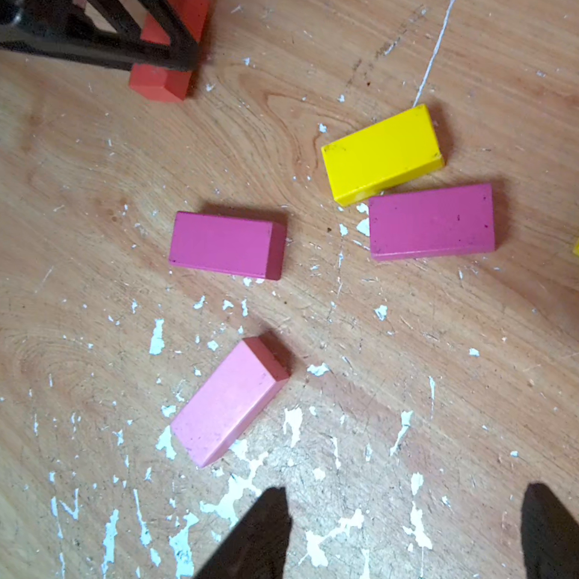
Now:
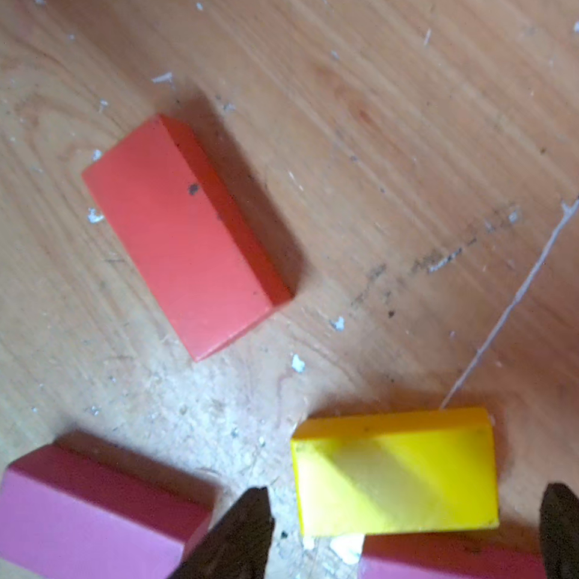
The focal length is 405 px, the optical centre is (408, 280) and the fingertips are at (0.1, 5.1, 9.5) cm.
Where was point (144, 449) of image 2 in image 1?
[245, 204]
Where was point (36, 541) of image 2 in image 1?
[194, 243]
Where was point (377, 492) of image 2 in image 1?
[370, 159]
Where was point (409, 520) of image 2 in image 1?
[391, 171]
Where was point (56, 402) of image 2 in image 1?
[196, 193]
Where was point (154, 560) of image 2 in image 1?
[256, 235]
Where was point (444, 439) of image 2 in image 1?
[398, 120]
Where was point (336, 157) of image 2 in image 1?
[326, 15]
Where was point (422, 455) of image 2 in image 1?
[389, 132]
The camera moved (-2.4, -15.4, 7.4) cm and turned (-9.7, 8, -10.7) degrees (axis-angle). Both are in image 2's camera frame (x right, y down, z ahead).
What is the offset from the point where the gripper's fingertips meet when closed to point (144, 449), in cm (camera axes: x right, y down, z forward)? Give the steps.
Match in image 1: (245, 204)
Lens distortion: small
With the camera's turn undone = (245, 204) rotated by (9.7, -8, 10.7) degrees = (190, 83)
Parallax in y = 83 - 449 = -366 px
Pixels from centre = 83 - 280 = -197 px
Depth = (focal length × move down - pixels from centre × move ahead) / parallax = (405 × (-15.4) - (-197) × 7.4) / (-366) = (-6237 - (-1457.8)) / (-366) = -4779.2 / (-366) = 13.1 cm
Right of the camera ≈ -8.5 cm
Down from the camera ≈ 5.1 cm
Offset = (right, down, depth) - fingertips = (-8.5, 5.1, 13.1) - (0.1, 5.1, 9.5) = (-8.6, 0.0, 3.6) cm
Between the fingers? no
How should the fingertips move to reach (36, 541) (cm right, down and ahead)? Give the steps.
Match in image 1: (194, 243)
Lens distortion: small
With the camera's turn undone = (194, 243) rotated by (9.7, -8, 10.7) degrees = (124, 115)
Parallax in y = 115 - 541 = -426 px
Pixels from centre = 115 - 280 = -165 px
Depth = (focal length × move down - pixels from centre × move ahead) / parallax = (405 × (-15.4) - (-165) × 7.4) / (-426) = (-6237 - (-1221)) / (-426) = -5016 / (-426) = 11.8 cm
Right of the camera ≈ -10.8 cm
Down from the camera ≈ 7.1 cm
Offset = (right, down, depth) - fingertips = (-10.8, 7.1, 11.8) - (0.1, 5.1, 9.5) = (-10.9, 2.0, 2.3) cm
Between the fingers? no
